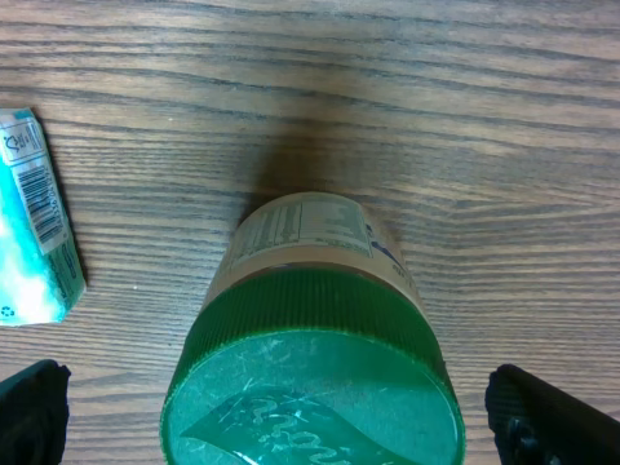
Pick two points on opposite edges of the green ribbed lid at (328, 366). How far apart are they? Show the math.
Real size ≈ 5.3 cm
Edges: (177, 366), (443, 366)
Apparent size = 443 − 177 = 266 px
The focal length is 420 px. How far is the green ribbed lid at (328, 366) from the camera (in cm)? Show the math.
Distance = focal length × real size ÷ apparent size = 420 × 5.3 ÷ 266 = 8.4 cm
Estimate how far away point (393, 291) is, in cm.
9.7
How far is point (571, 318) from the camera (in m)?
0.169
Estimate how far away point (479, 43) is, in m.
0.132
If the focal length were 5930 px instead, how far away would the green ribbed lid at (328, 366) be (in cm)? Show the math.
Distance = focal length × real size ÷ apparent size = 5930 × 5.3 ÷ 266 = 118.2 cm
